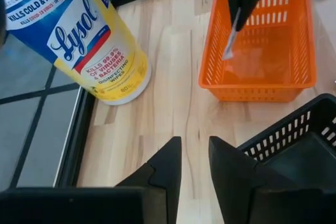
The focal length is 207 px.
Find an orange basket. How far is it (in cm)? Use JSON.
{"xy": [262, 48], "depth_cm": 29.0}
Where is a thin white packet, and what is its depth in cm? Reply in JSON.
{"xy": [231, 41], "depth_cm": 24.9}
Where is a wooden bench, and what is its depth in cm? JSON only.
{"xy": [170, 77], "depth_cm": 32.8}
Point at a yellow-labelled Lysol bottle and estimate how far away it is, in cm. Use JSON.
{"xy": [76, 46], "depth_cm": 22.7}
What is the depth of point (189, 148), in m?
0.26
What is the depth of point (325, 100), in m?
0.18
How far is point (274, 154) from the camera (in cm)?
22.0
